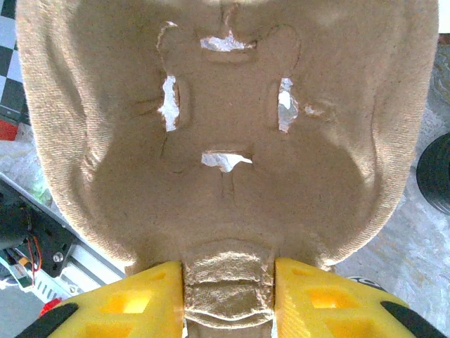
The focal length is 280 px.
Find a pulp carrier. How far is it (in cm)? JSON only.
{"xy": [225, 141], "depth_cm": 10.6}
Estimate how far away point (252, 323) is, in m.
0.087
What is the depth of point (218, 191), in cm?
10.2
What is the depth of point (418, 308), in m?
0.284
